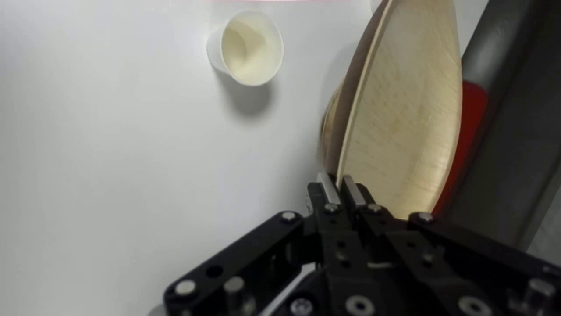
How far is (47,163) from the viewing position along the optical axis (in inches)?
13.56

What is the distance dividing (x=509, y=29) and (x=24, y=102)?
3.888 ft

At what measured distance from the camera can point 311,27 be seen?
1.514 ft

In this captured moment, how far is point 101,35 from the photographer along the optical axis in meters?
0.335

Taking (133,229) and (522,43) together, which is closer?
(133,229)

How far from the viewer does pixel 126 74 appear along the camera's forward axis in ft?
1.175

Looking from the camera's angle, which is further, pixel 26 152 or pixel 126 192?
pixel 126 192

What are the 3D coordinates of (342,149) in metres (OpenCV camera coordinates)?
(0.036, -0.004, 0.163)

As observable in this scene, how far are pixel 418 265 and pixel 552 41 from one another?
1.199 meters

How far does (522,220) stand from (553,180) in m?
0.179

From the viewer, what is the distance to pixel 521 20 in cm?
90.7

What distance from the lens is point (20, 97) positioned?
1.039 ft

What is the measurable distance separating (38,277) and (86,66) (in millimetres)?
266

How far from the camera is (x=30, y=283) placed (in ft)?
1.217

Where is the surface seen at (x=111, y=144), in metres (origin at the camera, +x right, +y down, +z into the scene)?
(-0.203, -0.016, 0.371)

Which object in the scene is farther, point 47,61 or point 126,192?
point 126,192

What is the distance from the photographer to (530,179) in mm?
1038

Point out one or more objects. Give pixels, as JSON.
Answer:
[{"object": "plate", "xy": [403, 100]}]
